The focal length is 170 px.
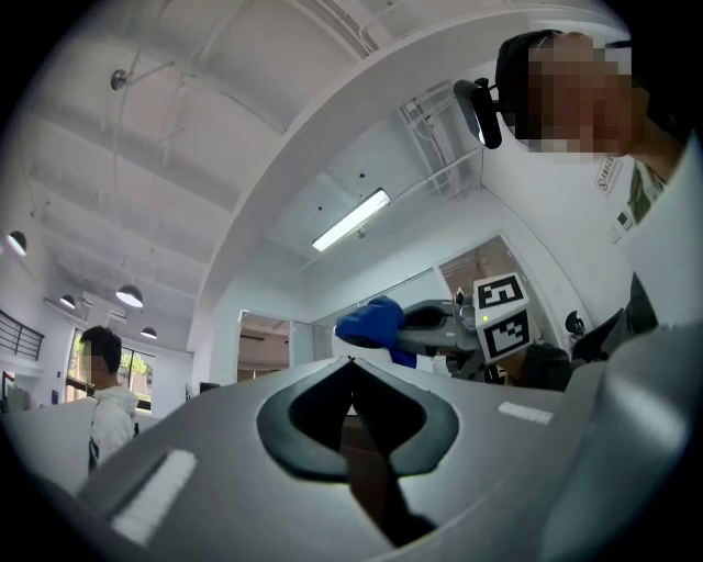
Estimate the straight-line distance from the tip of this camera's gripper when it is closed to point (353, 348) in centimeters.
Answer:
7.8

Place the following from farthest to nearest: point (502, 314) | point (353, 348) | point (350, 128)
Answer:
point (350, 128) → point (353, 348) → point (502, 314)

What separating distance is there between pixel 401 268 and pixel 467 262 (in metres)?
0.926

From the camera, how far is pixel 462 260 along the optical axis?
6.393 ft

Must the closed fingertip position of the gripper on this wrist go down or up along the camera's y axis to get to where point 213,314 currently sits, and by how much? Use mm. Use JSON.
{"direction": "down", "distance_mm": 476}

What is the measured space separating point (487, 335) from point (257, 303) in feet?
10.259

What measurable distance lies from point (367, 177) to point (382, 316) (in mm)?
2574

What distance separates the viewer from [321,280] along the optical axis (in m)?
3.423

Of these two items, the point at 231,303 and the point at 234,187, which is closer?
the point at 234,187

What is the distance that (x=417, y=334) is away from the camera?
20.1 cm

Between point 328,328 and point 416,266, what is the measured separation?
1.874m

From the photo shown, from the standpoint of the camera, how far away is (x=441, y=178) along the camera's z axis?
2173 millimetres

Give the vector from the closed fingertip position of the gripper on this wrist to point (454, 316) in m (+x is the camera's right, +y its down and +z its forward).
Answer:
(0.130, -0.003, 0.091)

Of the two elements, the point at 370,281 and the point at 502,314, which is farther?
the point at 370,281

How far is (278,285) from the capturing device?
308.6 cm

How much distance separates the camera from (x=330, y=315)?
2929mm

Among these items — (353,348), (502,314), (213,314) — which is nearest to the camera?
(502,314)

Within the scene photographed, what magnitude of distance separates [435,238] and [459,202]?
0.721 m

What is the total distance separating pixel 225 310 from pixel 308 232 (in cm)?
196.5

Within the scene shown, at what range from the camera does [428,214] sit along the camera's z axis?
2.418 metres

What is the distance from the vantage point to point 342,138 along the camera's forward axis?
0.607m

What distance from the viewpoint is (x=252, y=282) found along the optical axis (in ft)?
8.975

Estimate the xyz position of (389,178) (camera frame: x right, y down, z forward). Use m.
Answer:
(0.570, -1.551, 2.269)

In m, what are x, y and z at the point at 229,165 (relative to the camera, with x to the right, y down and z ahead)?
(-1.637, -1.531, 1.643)

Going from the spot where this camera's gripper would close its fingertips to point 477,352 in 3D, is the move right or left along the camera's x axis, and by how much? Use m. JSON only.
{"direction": "right", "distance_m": 0.135}

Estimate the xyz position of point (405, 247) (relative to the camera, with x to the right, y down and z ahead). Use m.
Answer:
(0.840, -0.505, 2.493)

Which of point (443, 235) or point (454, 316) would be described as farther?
point (443, 235)
